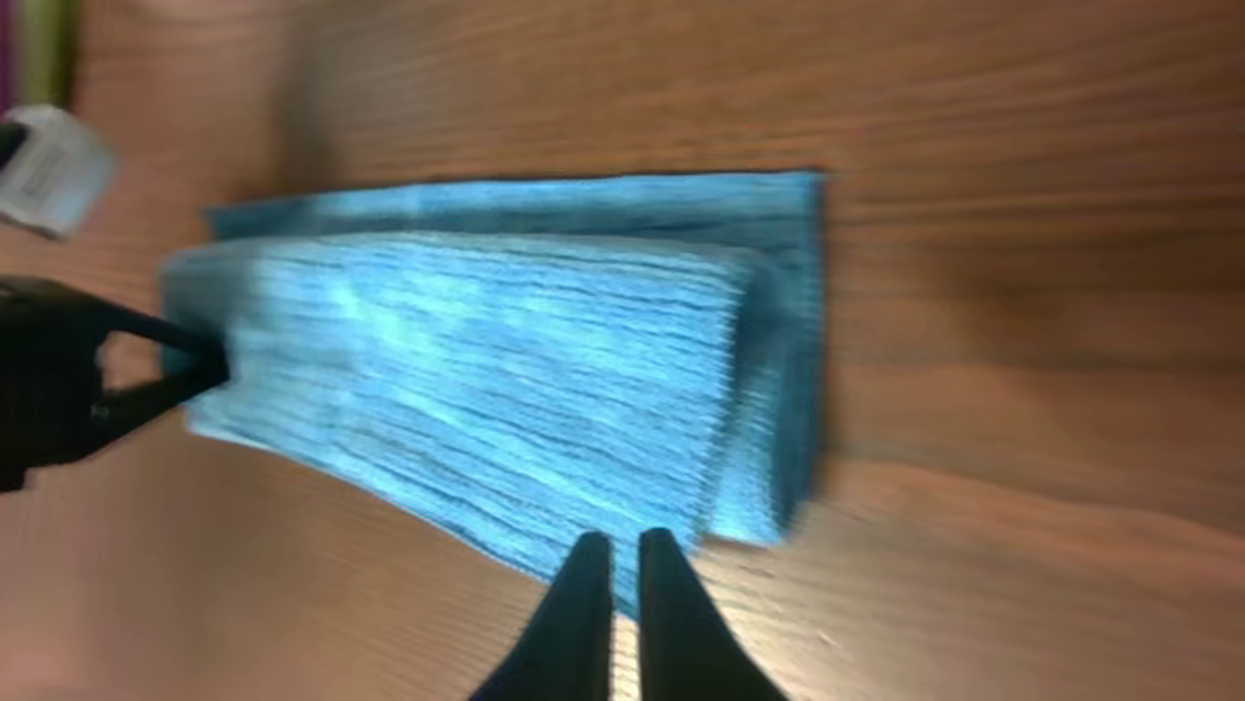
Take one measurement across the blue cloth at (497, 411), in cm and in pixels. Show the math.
Real span: about 13.0 cm
Opposite edges: (491, 181), (501, 559)
Apparent span = sqrt((501 - 491)^2 + (559 - 181)^2) = 378 px
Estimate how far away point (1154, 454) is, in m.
0.133
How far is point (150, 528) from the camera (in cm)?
34.7
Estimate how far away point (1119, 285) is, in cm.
13.7
